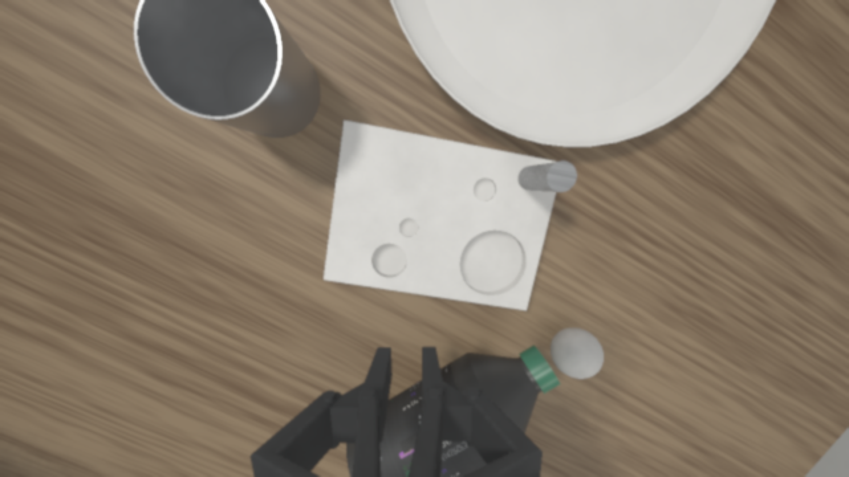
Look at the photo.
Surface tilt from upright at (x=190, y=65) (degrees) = 1°
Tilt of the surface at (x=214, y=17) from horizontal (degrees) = 89°
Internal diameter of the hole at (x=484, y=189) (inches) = 0.7 in
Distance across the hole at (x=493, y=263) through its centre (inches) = 2.0 in
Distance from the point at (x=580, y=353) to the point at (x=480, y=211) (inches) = 4.9 in
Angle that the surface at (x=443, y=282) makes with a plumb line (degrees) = 90°
